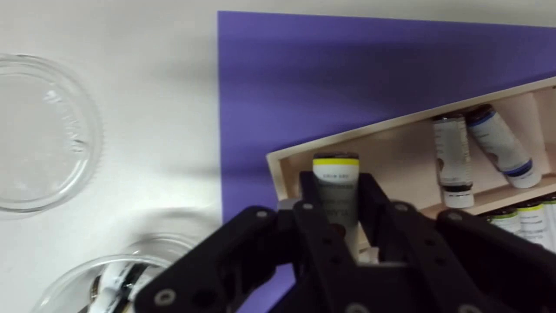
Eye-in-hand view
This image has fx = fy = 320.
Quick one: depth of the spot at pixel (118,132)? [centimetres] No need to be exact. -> Approximately 25 cm.
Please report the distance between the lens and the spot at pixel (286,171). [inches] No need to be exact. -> Approximately 11 in.
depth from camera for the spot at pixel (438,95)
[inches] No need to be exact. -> Approximately 11 in.
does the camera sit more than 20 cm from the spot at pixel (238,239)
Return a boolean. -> False
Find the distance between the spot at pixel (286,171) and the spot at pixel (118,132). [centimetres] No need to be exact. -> Approximately 14 cm.
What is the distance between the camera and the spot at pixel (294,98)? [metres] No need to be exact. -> Approximately 0.27 m.
